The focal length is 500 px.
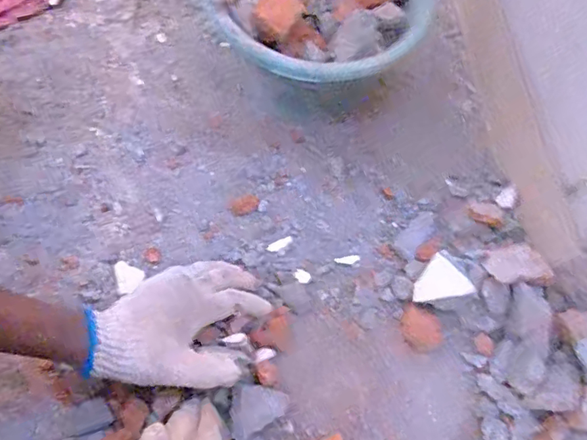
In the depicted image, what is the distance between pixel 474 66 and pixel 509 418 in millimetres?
488

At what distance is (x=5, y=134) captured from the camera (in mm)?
641

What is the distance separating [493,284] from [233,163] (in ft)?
1.131

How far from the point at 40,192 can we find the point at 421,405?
1.676 feet

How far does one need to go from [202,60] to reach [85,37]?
17.1 cm

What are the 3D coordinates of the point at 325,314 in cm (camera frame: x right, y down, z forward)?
(3.6, 10.8, 57.3)

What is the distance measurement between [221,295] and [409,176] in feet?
0.998

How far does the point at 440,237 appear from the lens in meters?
0.609

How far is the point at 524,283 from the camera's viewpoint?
54.5 centimetres

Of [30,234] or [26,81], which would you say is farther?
[26,81]

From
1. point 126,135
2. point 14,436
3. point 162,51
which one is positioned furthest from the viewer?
point 162,51

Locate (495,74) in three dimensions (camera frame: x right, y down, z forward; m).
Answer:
(0.296, -0.213, 0.737)

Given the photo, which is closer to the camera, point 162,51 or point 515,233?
point 515,233

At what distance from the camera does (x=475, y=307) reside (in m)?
0.566

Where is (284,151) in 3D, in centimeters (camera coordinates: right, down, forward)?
(-1.2, -9.1, 66.4)

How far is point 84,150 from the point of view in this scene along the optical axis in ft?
2.108

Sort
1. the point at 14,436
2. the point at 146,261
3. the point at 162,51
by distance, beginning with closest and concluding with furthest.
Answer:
the point at 14,436, the point at 146,261, the point at 162,51

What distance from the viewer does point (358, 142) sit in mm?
681

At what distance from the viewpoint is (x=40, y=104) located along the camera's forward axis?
0.669 m

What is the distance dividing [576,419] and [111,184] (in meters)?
0.573

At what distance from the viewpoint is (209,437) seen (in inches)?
17.57

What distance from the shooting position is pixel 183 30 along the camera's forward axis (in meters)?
0.742

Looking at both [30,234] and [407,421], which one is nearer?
[407,421]
